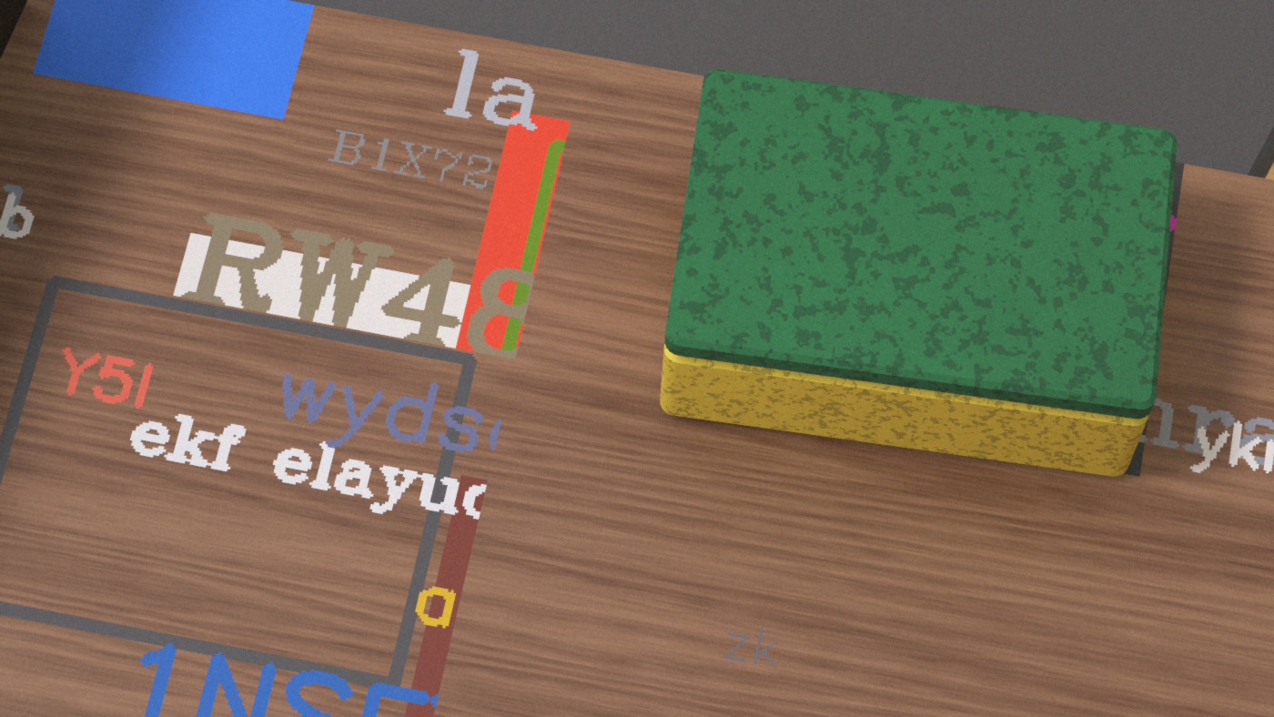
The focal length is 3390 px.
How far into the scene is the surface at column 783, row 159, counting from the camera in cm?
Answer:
I'd estimate 59.8 centimetres.
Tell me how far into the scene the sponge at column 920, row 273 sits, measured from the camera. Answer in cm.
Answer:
Maybe 58.9 centimetres.
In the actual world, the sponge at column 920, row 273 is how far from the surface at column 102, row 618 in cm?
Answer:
roughly 15.5 centimetres
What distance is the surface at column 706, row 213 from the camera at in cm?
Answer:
That's 59.3 centimetres.
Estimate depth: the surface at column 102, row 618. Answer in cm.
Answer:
It's about 59.3 centimetres away.
